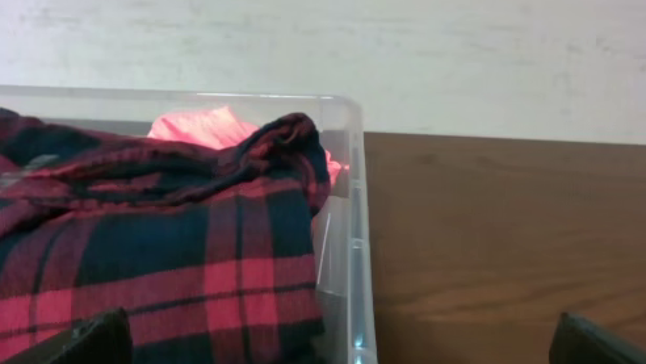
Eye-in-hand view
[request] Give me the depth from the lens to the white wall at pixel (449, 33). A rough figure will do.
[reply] Somewhere near 54 centimetres.
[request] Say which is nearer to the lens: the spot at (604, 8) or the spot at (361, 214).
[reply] That would be the spot at (361, 214).
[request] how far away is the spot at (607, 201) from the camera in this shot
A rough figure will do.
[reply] It's 46 centimetres away.
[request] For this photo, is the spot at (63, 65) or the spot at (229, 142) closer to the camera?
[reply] The spot at (229, 142) is in front.
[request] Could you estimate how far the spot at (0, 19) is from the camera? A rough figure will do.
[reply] Somewhere near 59 centimetres.
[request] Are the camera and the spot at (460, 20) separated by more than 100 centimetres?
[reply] No
